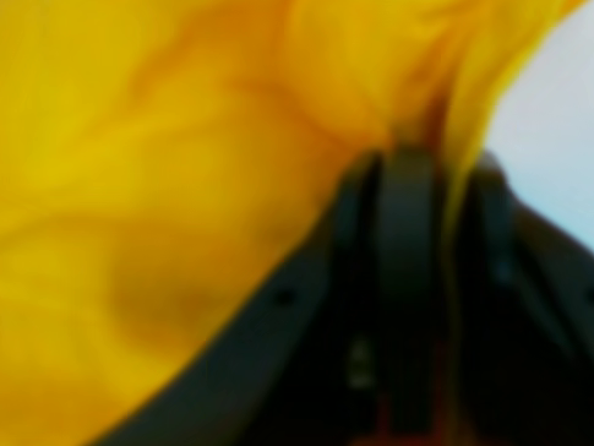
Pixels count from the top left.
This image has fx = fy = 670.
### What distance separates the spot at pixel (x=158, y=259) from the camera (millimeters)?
146 millimeters

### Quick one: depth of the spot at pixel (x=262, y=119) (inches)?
5.5 inches

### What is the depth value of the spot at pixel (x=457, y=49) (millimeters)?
118 millimeters

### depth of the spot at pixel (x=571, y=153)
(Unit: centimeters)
12.9 centimeters

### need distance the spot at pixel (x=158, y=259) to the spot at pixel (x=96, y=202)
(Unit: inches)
0.7 inches

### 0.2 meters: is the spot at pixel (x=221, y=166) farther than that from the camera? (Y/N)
N

